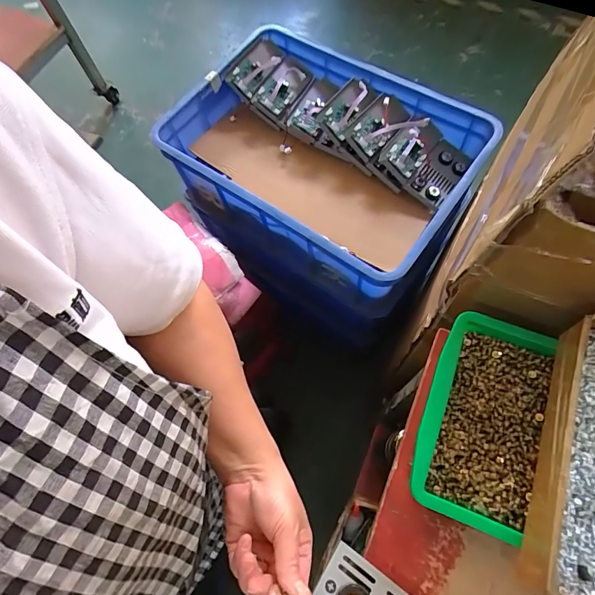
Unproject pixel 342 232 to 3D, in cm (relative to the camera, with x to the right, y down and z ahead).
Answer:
(10.0, -14.3, 86.1)

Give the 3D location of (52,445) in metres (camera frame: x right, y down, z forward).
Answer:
(-0.105, 0.063, 0.166)

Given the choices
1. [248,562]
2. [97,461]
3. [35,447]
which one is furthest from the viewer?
[248,562]

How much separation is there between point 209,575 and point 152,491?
108.1 centimetres

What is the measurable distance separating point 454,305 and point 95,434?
393mm

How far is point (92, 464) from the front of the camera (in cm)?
18.2

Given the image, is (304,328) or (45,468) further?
(304,328)

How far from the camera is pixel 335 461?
44.96 inches

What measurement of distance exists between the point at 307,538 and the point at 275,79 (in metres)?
0.92

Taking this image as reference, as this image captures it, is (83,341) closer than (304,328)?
Yes

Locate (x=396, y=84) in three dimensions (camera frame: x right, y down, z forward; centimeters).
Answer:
(21.3, -46.0, 84.1)

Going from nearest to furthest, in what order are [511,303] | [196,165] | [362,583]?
[362,583] → [511,303] → [196,165]

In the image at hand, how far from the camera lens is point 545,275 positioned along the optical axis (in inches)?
13.43

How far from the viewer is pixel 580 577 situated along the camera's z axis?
10.76 inches

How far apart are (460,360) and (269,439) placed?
19.7 centimetres

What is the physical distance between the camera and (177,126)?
897mm

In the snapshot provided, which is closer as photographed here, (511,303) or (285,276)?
(511,303)

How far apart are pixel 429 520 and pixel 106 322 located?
1.139 feet

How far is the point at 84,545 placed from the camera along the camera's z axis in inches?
7.16

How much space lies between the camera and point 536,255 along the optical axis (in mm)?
324

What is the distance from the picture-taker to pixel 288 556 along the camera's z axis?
0.985ft

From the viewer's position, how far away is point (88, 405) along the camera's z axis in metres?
0.18

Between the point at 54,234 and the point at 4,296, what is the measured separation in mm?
41
